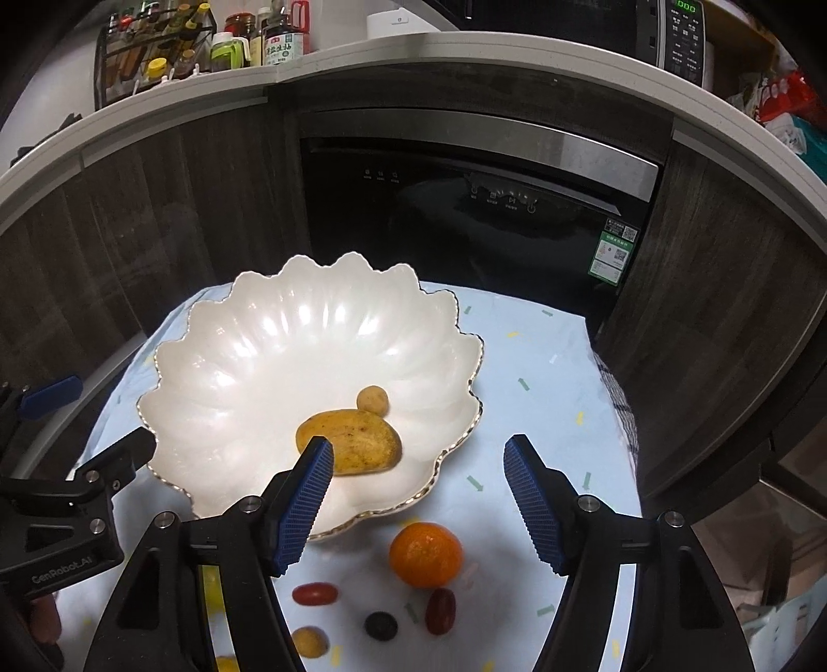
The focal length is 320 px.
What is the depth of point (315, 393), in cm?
27.6
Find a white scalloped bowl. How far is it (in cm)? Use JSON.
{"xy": [248, 362], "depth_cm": 28.9}
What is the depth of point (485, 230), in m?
0.42
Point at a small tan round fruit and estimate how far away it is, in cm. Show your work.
Position in the image: (372, 399)
Endpoints: (357, 395), (389, 404)
Size in the image = sqrt((389 - 357)**2 + (404 - 395)**2) = 33 px
Physical size ~ 2.6 cm
Depth = focal length * physical size / size in the image = 320 * 2.6 / 33 = 25.2 cm
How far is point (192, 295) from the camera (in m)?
0.48
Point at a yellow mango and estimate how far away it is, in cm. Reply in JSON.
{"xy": [349, 441], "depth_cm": 20.6}
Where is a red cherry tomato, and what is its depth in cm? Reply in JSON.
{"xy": [315, 594], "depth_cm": 15.2}
